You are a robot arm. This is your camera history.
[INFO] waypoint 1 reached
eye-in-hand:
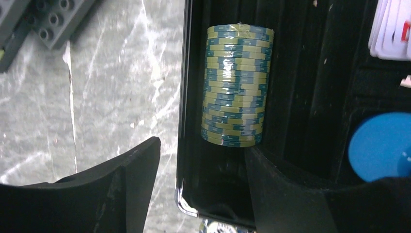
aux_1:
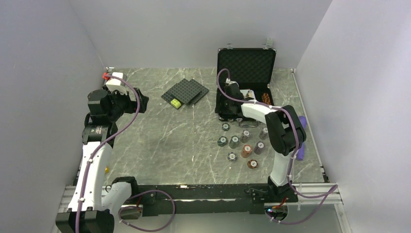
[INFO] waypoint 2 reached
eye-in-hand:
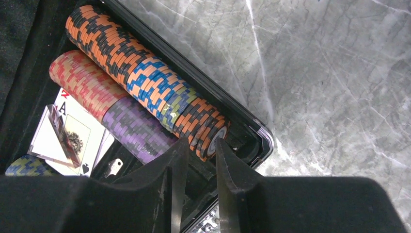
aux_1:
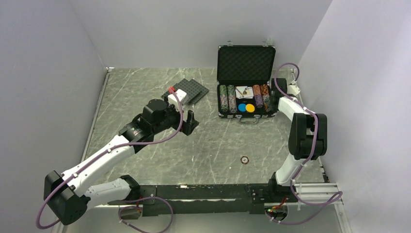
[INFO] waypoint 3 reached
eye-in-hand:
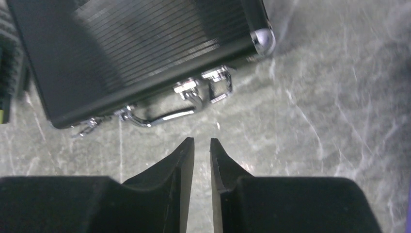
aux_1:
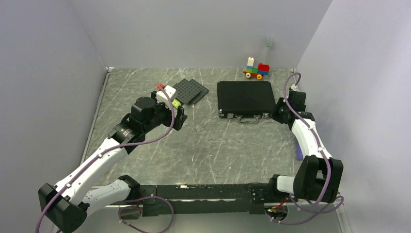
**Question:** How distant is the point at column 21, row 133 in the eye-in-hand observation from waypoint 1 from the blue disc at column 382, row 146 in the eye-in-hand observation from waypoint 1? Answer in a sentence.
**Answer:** The segment joining the blue disc at column 382, row 146 in the eye-in-hand observation from waypoint 1 and the point at column 21, row 133 in the eye-in-hand observation from waypoint 1 has a length of 13.2 inches.

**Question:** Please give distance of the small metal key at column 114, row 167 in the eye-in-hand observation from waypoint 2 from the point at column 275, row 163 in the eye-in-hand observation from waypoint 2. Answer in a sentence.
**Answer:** The point at column 275, row 163 in the eye-in-hand observation from waypoint 2 lies at a distance from the small metal key at column 114, row 167 in the eye-in-hand observation from waypoint 2 of about 6.9 inches.

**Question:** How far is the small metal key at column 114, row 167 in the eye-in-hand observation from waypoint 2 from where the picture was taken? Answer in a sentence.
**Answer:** The small metal key at column 114, row 167 in the eye-in-hand observation from waypoint 2 is at a depth of 9.3 inches.

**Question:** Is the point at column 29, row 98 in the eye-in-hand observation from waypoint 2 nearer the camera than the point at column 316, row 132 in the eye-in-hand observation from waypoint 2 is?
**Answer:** no

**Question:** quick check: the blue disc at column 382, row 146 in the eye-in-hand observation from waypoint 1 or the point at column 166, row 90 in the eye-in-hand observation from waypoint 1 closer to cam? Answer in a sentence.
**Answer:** Of the point at column 166, row 90 in the eye-in-hand observation from waypoint 1 and the blue disc at column 382, row 146 in the eye-in-hand observation from waypoint 1, the one nearer the lens is the blue disc at column 382, row 146 in the eye-in-hand observation from waypoint 1.

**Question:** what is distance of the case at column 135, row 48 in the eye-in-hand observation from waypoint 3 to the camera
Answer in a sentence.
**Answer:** The depth at the case at column 135, row 48 in the eye-in-hand observation from waypoint 3 is 8.3 inches.

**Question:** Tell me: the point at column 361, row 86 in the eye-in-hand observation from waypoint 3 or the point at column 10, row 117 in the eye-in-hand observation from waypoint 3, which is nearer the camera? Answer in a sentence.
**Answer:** Of the two, the point at column 361, row 86 in the eye-in-hand observation from waypoint 3 and the point at column 10, row 117 in the eye-in-hand observation from waypoint 3, the one nearest the camera is the point at column 361, row 86 in the eye-in-hand observation from waypoint 3.

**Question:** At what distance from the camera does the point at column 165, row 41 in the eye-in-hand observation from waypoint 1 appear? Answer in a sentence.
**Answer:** The range from the camera to the point at column 165, row 41 in the eye-in-hand observation from waypoint 1 is 6.7 inches.

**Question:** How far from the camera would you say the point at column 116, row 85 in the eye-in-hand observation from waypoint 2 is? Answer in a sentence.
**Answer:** The distance from the camera to the point at column 116, row 85 in the eye-in-hand observation from waypoint 2 comes out to 7.4 inches.

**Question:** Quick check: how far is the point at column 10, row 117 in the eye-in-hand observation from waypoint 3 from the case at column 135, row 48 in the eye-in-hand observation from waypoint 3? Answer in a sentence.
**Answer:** The distance separating the point at column 10, row 117 in the eye-in-hand observation from waypoint 3 and the case at column 135, row 48 in the eye-in-hand observation from waypoint 3 is roughly 15.1 inches.

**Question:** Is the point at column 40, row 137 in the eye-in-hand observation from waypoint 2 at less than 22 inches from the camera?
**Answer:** yes

